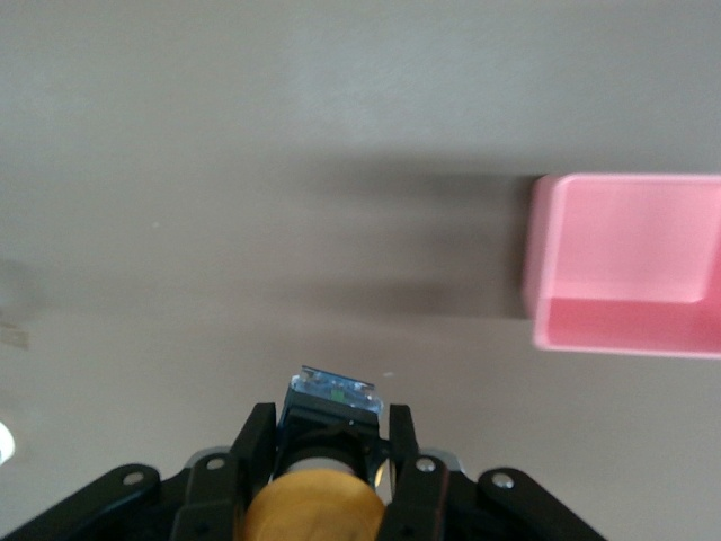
The surface at (248, 324) is how far from the camera? Answer in centimetres. Roughly is fine.
roughly 38 cm
Quick one: depth of the orange-yellow button seen at (310, 510)? Answer in centimetres. Roughly is fine.
roughly 11 cm
How far do you reckon the surface at (248, 324) is from the orange-yellow button seen at (310, 510)? Answer in centimetres. Roughly is fine.
roughly 28 cm
